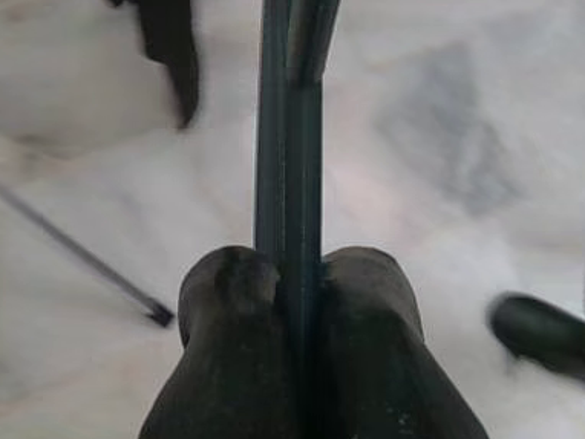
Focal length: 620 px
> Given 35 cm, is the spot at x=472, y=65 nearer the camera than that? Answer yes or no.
no
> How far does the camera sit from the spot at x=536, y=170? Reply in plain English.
I'd say 78.9 cm.
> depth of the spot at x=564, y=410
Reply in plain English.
67.9 cm.
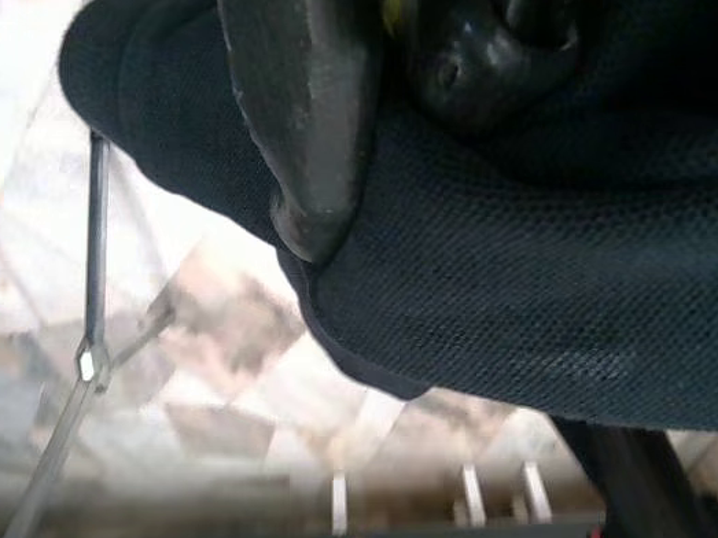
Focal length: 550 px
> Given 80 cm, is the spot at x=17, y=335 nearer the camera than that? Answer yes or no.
no
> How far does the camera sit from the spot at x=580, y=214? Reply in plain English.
I'd say 6.1 cm.
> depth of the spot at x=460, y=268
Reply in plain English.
6.5 cm.
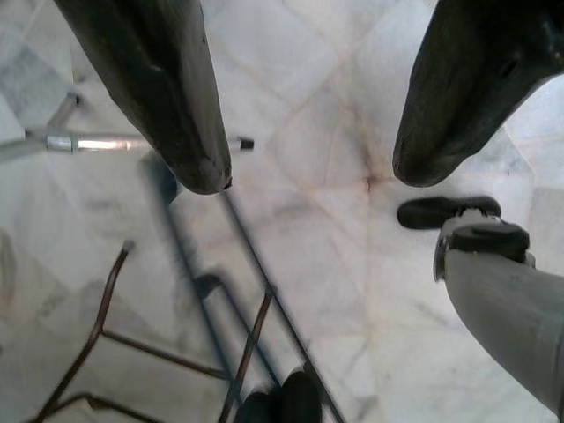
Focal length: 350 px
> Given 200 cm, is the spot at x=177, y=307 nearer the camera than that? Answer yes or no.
yes
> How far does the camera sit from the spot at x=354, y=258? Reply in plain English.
I'd say 79.1 cm.
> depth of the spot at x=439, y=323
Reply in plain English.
80.0 cm.
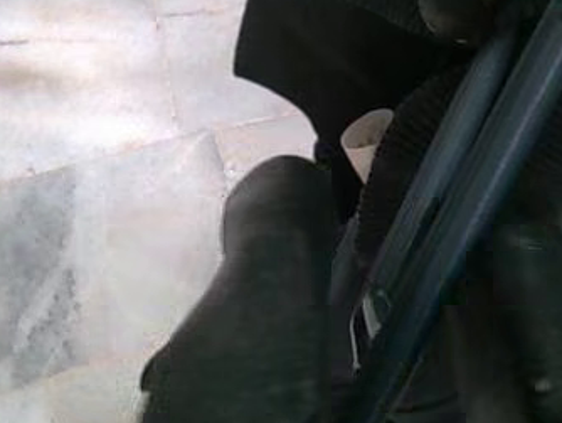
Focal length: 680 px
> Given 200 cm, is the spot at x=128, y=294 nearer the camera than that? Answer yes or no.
yes
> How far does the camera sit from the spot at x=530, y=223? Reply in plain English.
I'd say 7.1 cm.
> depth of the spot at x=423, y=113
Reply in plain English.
9.5 cm.
